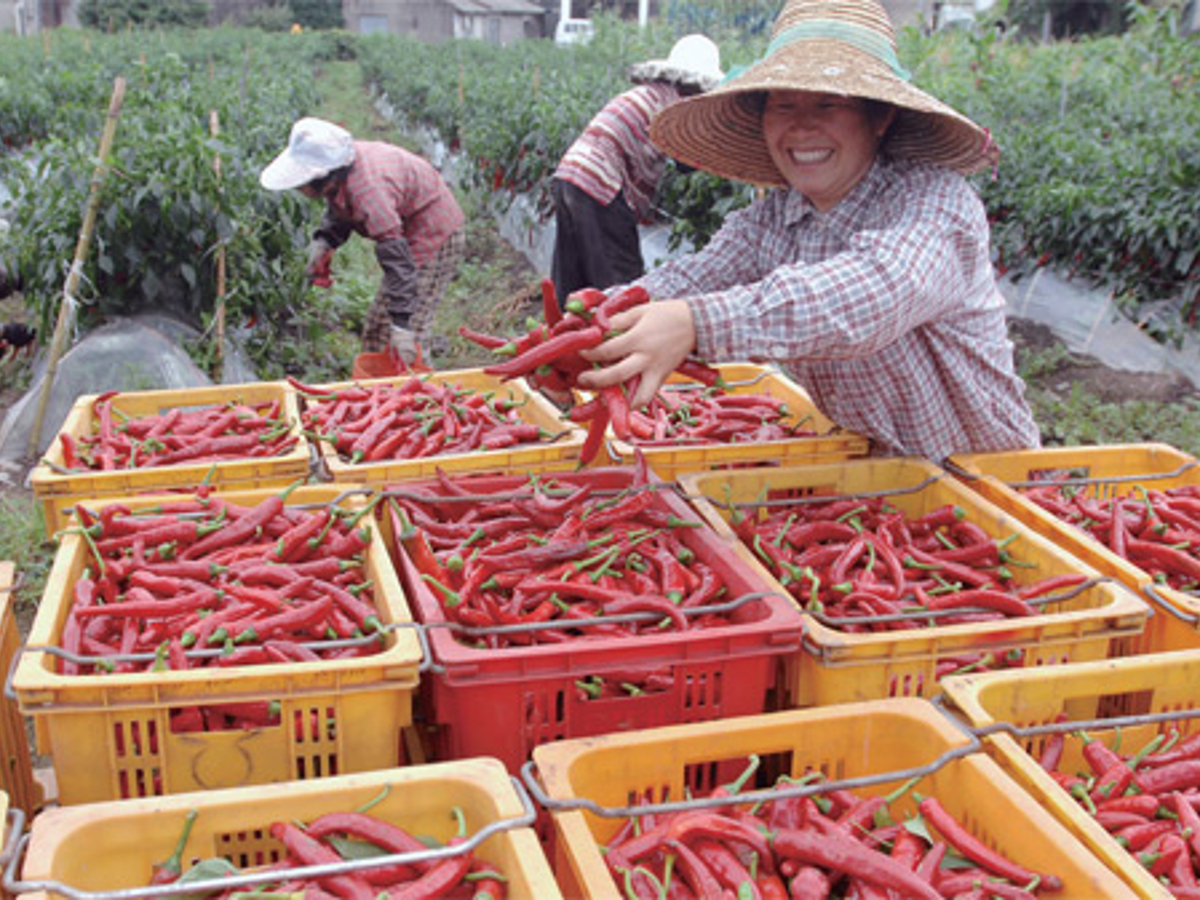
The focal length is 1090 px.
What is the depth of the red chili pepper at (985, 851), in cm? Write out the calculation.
Edges: (919, 803), (1057, 890)
Physical size ≈ 32.5 cm
Apparent size = √((1057 − 919)² + (890 − 803)²) = 163 px
Depth = focal length × physical size ÷ apparent size = 1090 × 32.5 ÷ 163 = 217.3 cm
